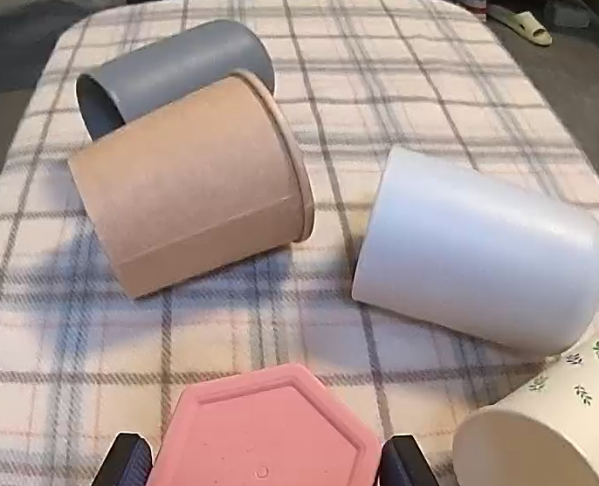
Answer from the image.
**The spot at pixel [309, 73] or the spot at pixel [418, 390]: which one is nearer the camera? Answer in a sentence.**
Of the spot at pixel [309, 73] and the spot at pixel [418, 390], the one in front from the camera's view is the spot at pixel [418, 390].

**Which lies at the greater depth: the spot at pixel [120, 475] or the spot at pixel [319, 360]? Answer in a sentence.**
Checking the spot at pixel [120, 475] against the spot at pixel [319, 360], the farther from the camera turns out to be the spot at pixel [319, 360].

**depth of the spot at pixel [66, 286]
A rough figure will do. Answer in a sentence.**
From the lens, the spot at pixel [66, 286] is about 26 centimeters away.

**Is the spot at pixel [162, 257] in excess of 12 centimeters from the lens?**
yep

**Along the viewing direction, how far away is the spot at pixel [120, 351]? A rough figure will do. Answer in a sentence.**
The camera sees the spot at pixel [120, 351] at a depth of 23 centimeters.

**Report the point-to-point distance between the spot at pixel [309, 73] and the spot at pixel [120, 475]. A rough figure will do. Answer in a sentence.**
From the spot at pixel [309, 73] to the spot at pixel [120, 475] it is 35 centimeters.

